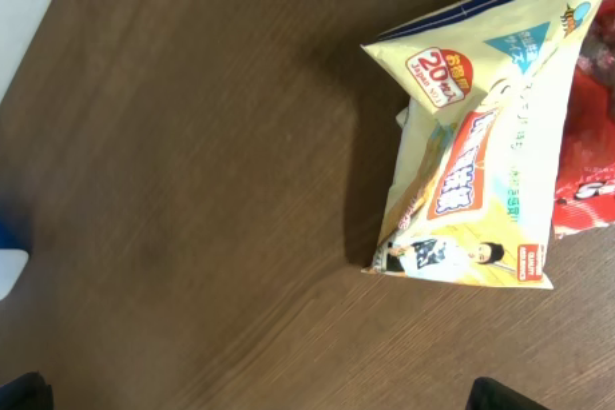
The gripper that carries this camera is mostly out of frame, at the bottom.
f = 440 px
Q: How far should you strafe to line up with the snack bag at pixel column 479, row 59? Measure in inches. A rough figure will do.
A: Right 5 inches
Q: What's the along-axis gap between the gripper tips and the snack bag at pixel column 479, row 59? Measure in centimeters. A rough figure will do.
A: 19 centimeters
